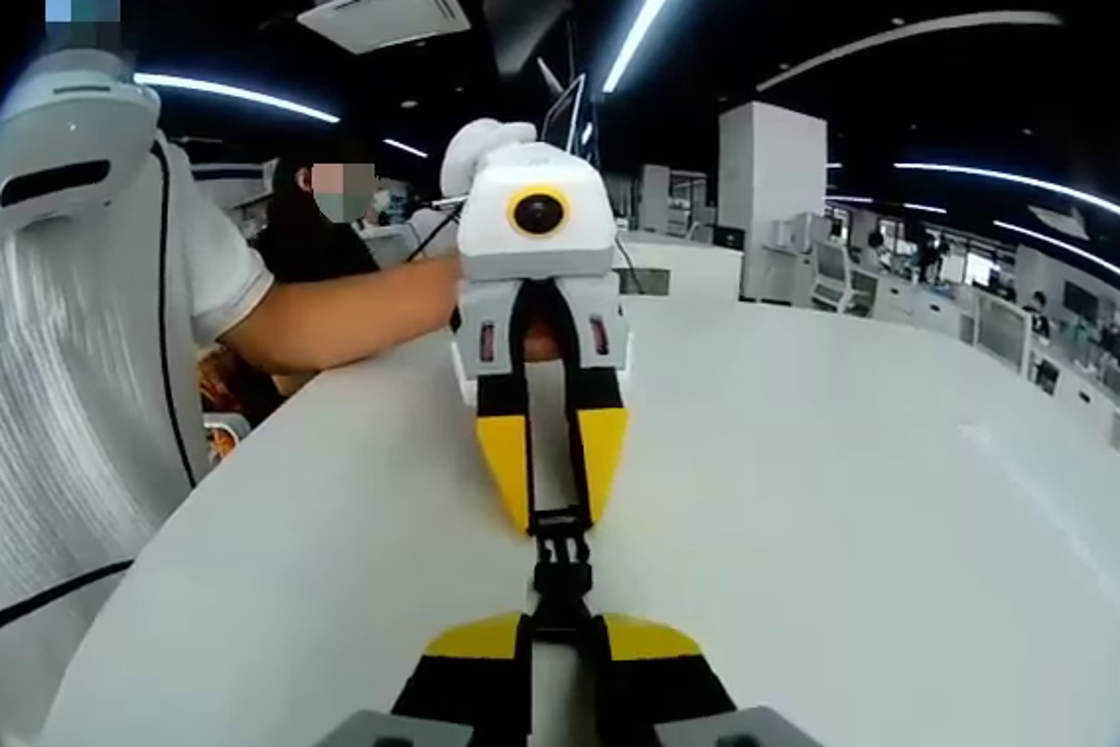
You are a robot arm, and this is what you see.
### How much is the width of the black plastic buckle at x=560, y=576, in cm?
2.1 cm

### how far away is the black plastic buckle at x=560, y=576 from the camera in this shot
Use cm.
15.0 cm

